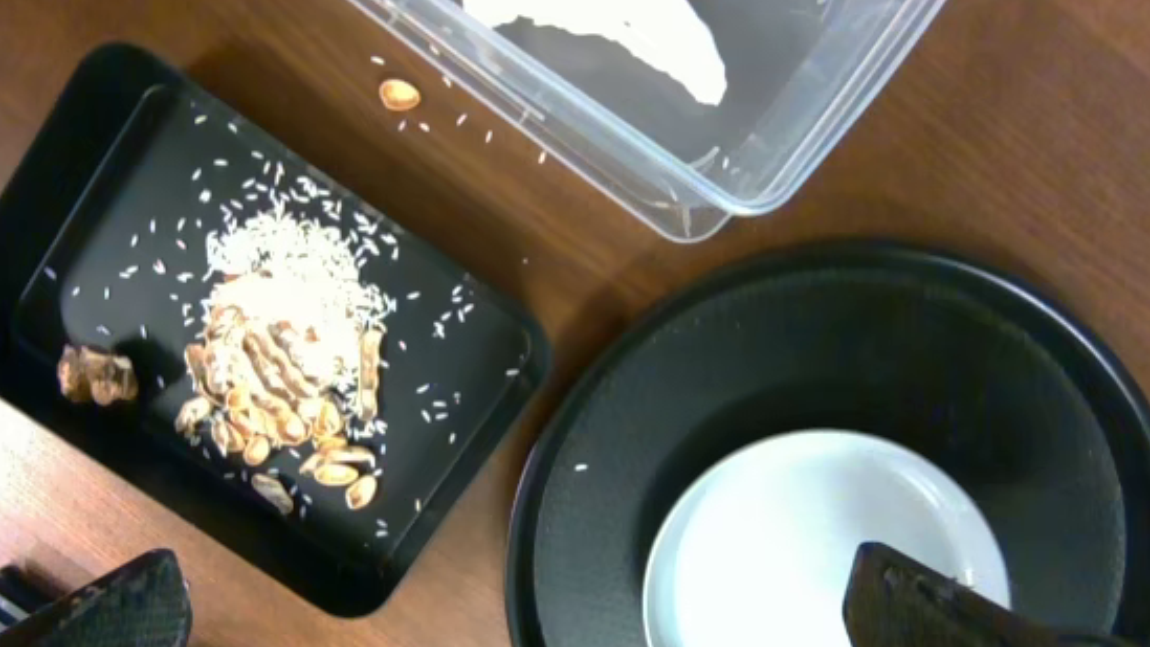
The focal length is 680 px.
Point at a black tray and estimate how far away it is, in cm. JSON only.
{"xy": [124, 145], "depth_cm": 36.5}
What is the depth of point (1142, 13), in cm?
36.0
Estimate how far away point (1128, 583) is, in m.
0.383
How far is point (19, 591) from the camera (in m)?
0.386
